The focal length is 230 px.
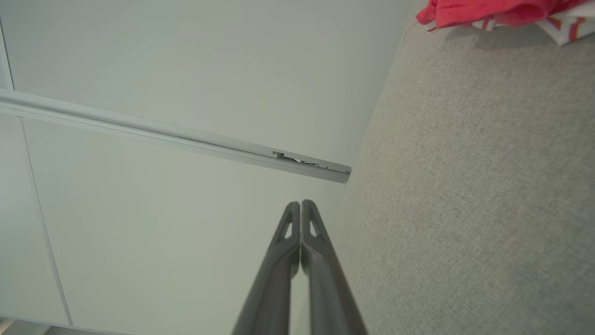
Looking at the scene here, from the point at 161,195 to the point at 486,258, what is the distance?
0.84 m

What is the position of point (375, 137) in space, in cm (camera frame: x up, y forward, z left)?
(7.6, 35.2, -12.1)

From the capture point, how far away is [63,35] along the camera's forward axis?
55.9 cm

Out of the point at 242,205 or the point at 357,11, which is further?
the point at 242,205

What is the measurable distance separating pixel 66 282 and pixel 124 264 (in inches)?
11.26

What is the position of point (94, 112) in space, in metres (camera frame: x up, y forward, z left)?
(0.212, 0.643, 0.582)

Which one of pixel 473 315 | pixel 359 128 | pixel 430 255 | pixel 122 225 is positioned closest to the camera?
pixel 473 315

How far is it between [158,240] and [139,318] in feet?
1.50

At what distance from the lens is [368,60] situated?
0.62 meters

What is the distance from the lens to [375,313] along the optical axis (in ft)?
0.77

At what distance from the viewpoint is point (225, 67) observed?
2.009 feet

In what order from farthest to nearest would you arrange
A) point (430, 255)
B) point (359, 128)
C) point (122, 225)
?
point (122, 225) > point (359, 128) > point (430, 255)

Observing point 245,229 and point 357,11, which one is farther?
point 245,229

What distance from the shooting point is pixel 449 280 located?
0.16 meters

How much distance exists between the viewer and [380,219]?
269mm

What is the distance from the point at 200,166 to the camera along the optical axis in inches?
28.50

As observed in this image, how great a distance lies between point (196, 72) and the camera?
24.21 inches

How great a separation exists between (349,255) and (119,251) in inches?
35.85

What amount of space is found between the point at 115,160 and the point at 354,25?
79.2cm

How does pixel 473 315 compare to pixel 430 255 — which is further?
pixel 430 255

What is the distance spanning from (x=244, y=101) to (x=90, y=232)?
730mm

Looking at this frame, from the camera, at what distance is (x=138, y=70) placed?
1.991ft

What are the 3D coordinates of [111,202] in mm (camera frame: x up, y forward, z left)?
(-52, 760, 623)
